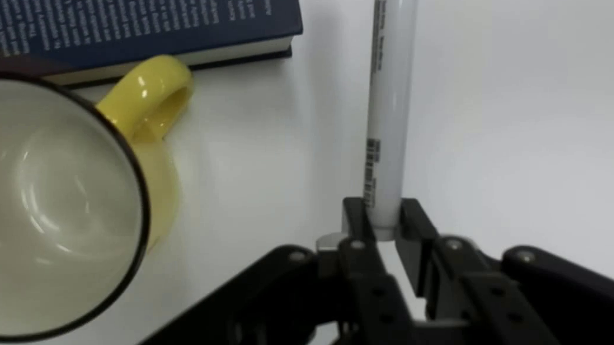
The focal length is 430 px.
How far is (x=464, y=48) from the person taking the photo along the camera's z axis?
241 millimetres

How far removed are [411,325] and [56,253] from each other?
19.8cm

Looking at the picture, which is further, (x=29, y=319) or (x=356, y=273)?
(x=29, y=319)

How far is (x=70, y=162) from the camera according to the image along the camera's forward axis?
0.226 metres

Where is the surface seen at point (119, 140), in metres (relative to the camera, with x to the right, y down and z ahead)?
(-0.065, -0.011, 0.149)

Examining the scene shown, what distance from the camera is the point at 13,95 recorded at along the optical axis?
16.4 cm

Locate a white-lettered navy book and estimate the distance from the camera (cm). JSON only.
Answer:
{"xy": [121, 13], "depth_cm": 18.5}

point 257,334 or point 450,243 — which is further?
point 450,243

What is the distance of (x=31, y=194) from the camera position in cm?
22.2

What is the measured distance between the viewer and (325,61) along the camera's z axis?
237mm

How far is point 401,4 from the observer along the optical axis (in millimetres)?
147

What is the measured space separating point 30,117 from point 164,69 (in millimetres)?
77

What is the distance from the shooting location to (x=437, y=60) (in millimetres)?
241

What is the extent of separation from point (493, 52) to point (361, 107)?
0.263 feet

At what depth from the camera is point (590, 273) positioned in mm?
114

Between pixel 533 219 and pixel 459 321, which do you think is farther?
pixel 533 219

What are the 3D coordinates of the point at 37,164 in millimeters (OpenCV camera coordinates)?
(-139, -4, 222)

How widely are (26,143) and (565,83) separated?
0.290 metres
